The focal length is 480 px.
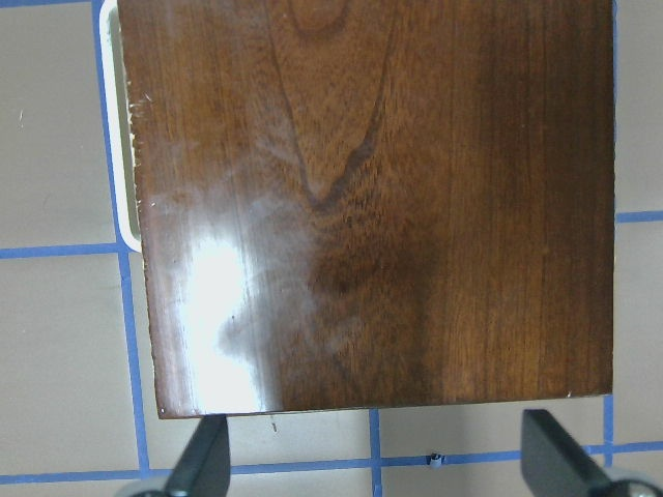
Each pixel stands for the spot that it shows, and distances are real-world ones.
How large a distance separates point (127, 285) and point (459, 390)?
349 millimetres

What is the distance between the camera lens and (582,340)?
0.268 metres

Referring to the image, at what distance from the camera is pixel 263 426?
49.4 centimetres

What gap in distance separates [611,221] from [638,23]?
31.3 cm

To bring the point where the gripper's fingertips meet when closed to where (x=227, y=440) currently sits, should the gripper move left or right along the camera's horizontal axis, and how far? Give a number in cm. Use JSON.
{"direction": "left", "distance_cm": 4.5}

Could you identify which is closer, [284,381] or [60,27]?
[284,381]

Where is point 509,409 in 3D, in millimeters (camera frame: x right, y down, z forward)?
(179, 163, 492)

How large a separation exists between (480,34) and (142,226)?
20.7 cm

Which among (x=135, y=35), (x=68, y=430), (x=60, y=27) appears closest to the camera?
(x=135, y=35)

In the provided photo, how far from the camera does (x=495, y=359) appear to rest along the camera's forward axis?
26.9 centimetres

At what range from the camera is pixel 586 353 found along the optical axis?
0.268 m

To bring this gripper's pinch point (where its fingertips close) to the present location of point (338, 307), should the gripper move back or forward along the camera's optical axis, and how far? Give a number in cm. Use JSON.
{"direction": "forward", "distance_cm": 10.6}

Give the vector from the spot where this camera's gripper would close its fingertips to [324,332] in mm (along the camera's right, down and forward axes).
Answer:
(-18, -11, 108)

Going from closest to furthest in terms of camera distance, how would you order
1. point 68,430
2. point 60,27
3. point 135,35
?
point 135,35, point 60,27, point 68,430

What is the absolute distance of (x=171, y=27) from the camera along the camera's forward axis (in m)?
0.251

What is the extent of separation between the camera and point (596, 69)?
0.830 feet

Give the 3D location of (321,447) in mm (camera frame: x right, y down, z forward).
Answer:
(-13, 204, 496)

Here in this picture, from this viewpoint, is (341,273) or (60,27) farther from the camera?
(60,27)

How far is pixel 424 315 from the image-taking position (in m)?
0.267

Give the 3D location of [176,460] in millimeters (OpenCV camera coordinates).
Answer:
(-164, 218, 498)

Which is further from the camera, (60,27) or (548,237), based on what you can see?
(60,27)

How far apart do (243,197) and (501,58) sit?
155mm

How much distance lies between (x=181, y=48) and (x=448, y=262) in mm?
182

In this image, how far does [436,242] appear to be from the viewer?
26.3cm

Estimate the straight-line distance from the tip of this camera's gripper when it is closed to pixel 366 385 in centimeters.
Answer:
11.2

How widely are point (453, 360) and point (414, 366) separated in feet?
0.071

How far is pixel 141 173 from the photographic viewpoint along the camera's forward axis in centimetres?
25.9
